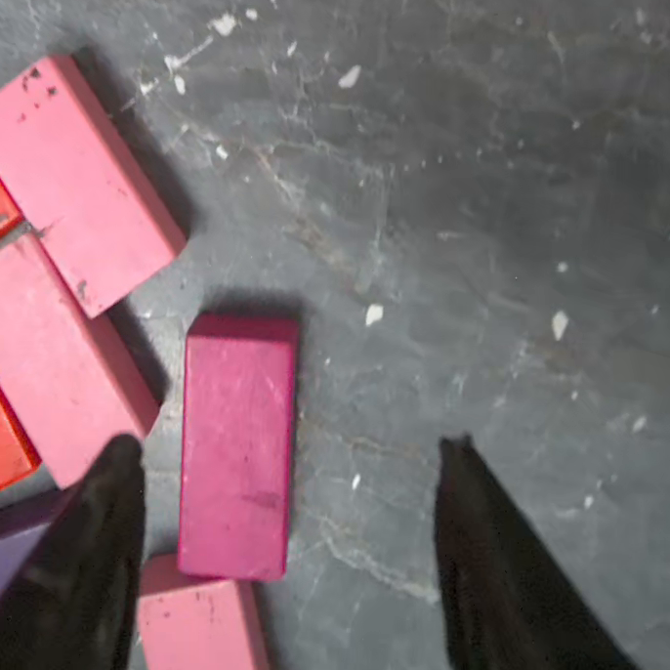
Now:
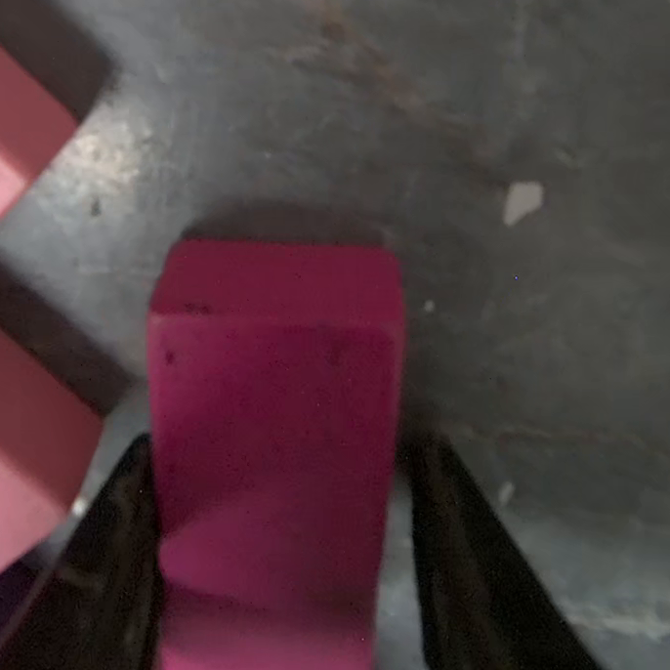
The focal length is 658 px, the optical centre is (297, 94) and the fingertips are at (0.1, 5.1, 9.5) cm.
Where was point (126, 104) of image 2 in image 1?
[208, 236]
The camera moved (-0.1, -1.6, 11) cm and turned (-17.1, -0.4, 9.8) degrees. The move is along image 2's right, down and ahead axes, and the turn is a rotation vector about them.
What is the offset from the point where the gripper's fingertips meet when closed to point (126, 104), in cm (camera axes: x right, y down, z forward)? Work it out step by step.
Same point in image 1: (208, 236)
Lens distortion: small
Without the rotation = (208, 236) rotated by (17.1, 0.4, -9.8) degrees = (223, 51)
Parallax in x = 223 - 126 = 97 px
Pixels from centre = 223 - 297 = -74 px
Depth = (focal length · move right - pixels from centre · move ahead) / parallax = (658 · (-0.1) - (-74) · 11) / 97 = (-65.8 - (-814)) / 97 = 748.2 / 97 = 7.7 cm
Right of the camera = (x - centre x) · depth / focal length = (126 - 297) · 7.7 / 658 = -2.0 cm
Down from the camera = (y - centre y) · depth / focal length = (104 - 94) · 7.7 / 658 = 0.1 cm
From the fingertips = (right, down, depth) - fingertips = (-2.0, 0.1, 7.7) - (0.1, 5.1, 9.5) = (-2.1, -5.0, -1.8) cm
Between the fingers? no
